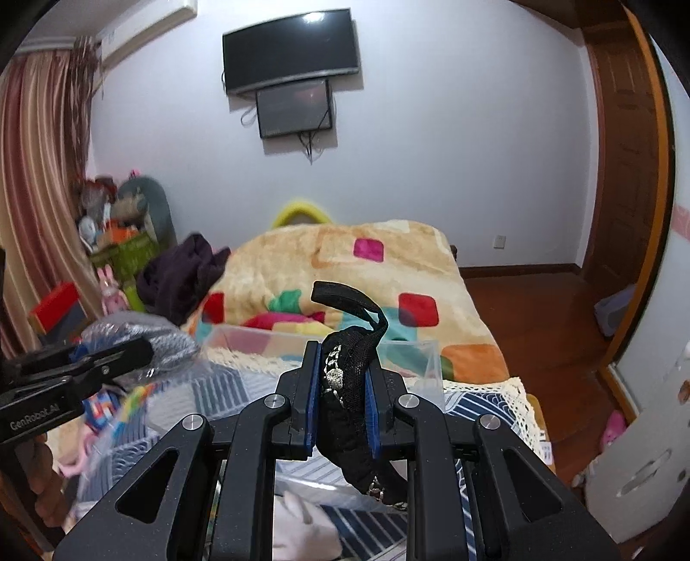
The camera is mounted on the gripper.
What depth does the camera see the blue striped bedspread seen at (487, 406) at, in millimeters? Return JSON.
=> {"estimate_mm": 238}
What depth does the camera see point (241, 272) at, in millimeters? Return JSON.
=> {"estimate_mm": 734}
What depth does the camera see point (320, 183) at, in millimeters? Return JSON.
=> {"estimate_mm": 1423}
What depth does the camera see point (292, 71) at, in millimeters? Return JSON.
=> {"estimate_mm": 1035}
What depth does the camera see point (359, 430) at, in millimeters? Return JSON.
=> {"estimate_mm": 91}
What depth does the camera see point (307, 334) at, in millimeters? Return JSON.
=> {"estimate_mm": 423}
